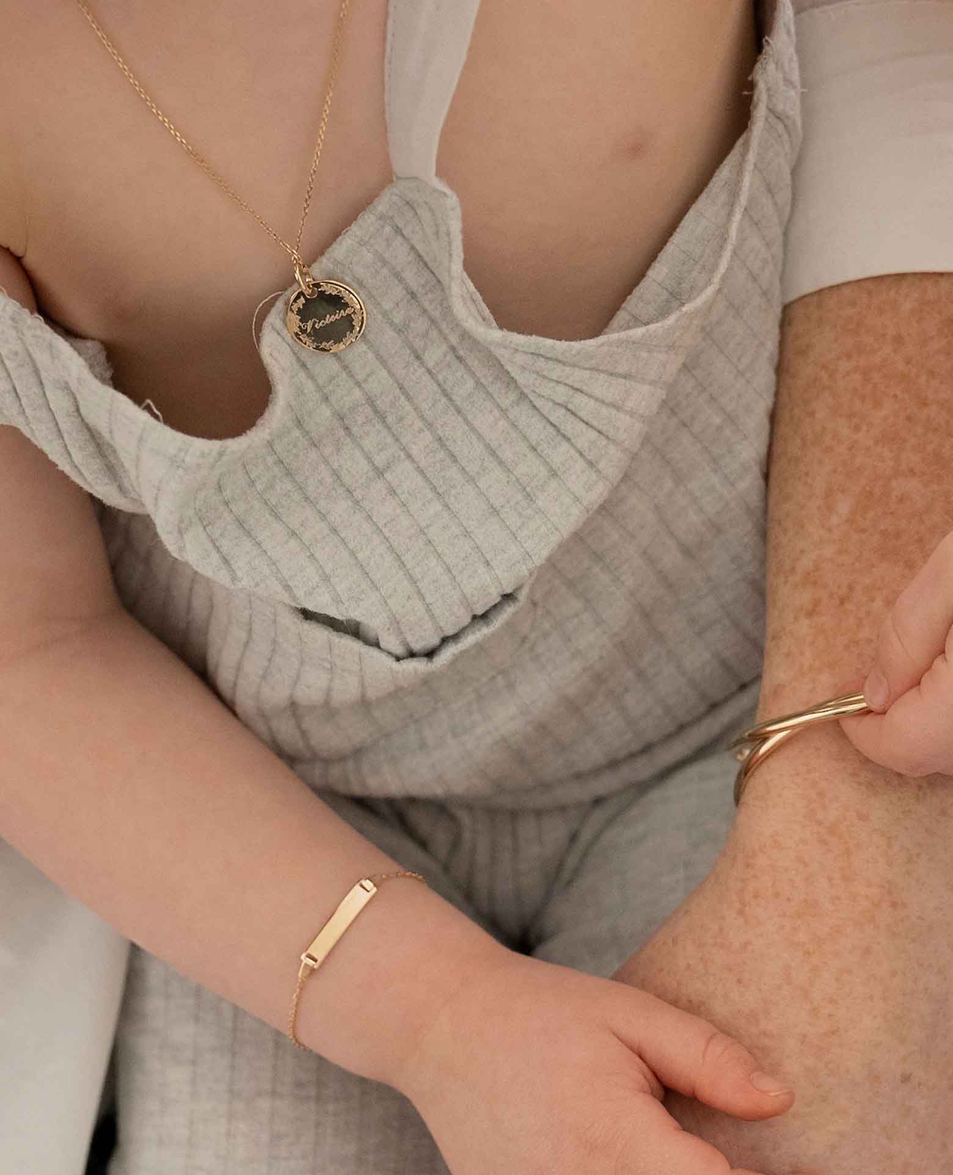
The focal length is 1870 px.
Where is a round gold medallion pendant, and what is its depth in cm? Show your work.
Location: (325, 316)
Edges: (286, 322), (366, 311)
Apparent size = sqrt((366 - 286)^2 + (322 - 311)^2) = 81 px
Real size ≈ 1.7 cm
Depth = focal length * real size / apparent size = 1870 * 1.7 / 81 = 39.2 cm
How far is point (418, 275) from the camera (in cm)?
39.8
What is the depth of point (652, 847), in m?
0.498
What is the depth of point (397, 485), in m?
0.409
